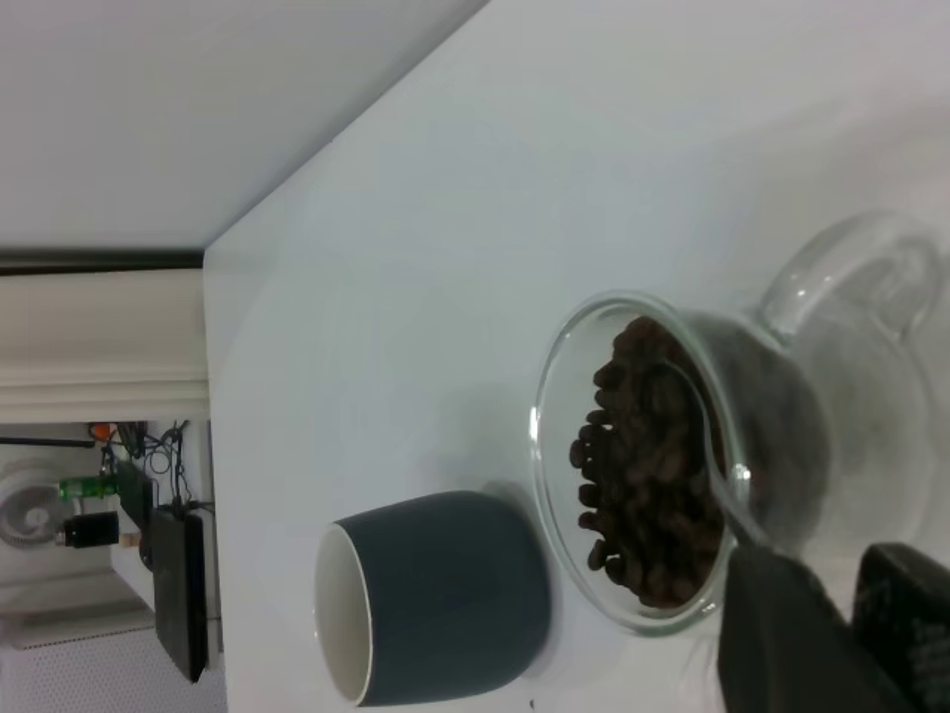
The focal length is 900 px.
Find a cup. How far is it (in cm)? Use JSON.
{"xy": [434, 593], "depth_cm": 38.0}
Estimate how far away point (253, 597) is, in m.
0.90
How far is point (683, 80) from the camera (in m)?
0.32
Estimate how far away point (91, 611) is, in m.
3.02
